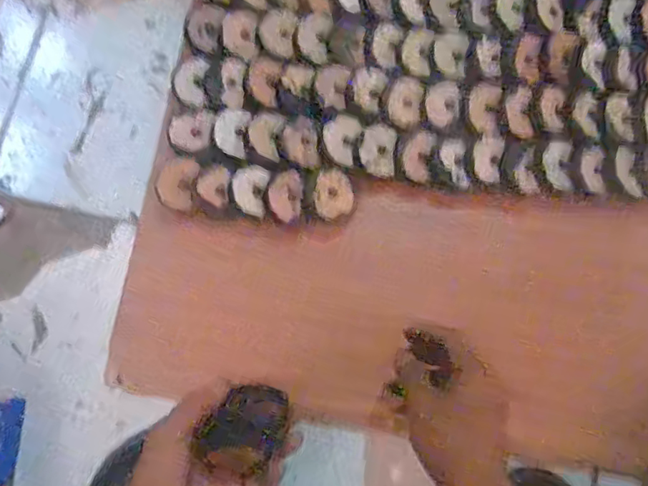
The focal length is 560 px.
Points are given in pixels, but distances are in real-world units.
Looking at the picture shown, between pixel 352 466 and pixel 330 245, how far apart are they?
0.194m

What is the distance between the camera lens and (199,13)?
1.772 feet

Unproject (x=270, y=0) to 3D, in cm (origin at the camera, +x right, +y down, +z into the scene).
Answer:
(-5.2, -23.4, 54.0)

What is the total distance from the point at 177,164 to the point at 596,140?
0.383m

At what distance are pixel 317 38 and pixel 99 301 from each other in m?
0.319

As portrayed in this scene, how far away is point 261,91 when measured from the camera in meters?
0.522

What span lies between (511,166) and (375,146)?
0.410 feet

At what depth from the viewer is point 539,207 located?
0.512 meters

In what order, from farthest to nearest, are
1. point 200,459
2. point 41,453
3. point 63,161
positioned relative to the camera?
point 63,161 → point 41,453 → point 200,459

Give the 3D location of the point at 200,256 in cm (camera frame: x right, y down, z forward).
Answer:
(-11.2, 1.3, 50.7)

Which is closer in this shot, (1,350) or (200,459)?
(200,459)

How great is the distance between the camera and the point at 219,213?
50.7 cm

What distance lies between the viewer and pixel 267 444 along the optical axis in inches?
16.30

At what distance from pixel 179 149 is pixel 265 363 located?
0.210m

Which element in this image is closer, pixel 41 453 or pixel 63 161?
pixel 41 453

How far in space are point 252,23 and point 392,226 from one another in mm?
235

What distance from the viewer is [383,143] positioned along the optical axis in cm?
51.6

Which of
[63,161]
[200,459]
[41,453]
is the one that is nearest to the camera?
[200,459]

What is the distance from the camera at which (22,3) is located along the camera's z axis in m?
0.580

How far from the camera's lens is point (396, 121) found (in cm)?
51.9

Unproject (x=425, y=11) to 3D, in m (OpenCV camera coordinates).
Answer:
(0.096, -0.221, 0.533)

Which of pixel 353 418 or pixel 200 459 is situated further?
pixel 353 418

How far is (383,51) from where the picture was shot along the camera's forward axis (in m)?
0.529
